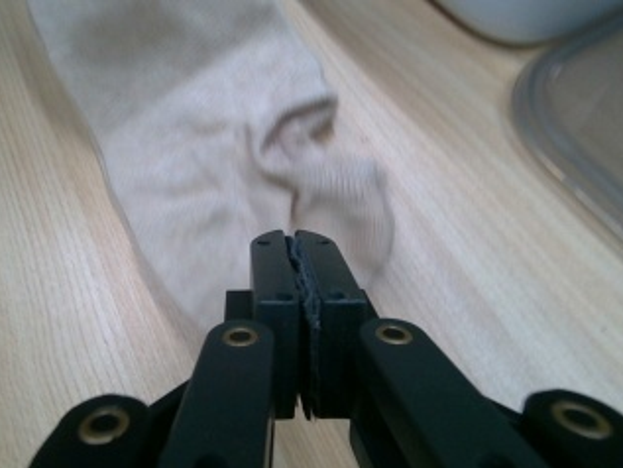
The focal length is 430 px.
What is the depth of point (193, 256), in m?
0.135
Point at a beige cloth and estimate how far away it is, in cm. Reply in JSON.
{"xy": [191, 73], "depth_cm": 16.5}
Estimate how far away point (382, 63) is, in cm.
17.3
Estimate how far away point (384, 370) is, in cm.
5.6
